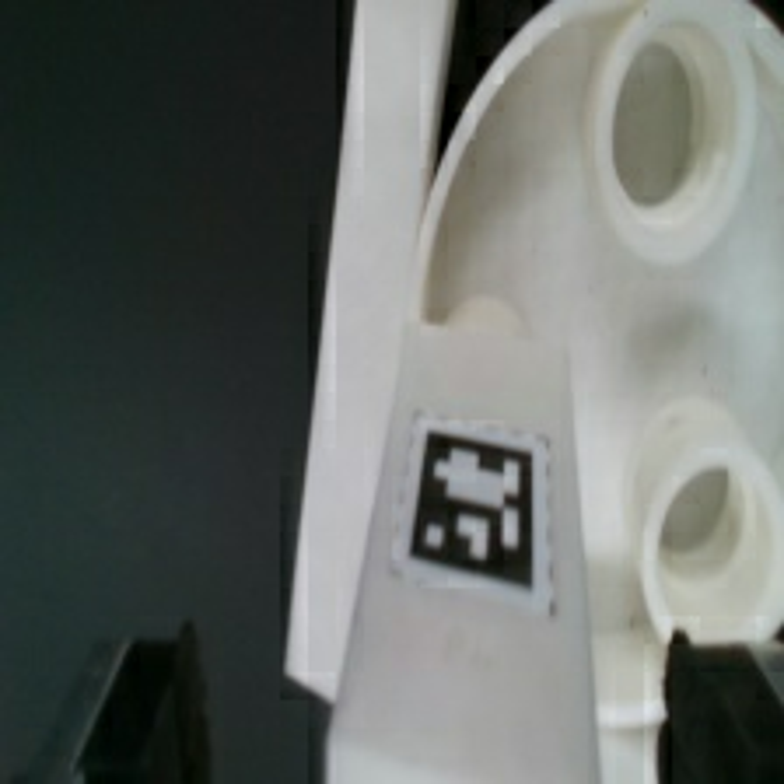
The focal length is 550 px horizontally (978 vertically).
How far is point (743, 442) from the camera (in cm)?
13.2
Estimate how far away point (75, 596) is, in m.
0.205
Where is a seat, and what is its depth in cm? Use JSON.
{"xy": [701, 316], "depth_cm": 14.7}
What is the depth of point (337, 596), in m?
0.154
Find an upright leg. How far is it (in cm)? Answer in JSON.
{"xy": [404, 386], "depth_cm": 11.8}
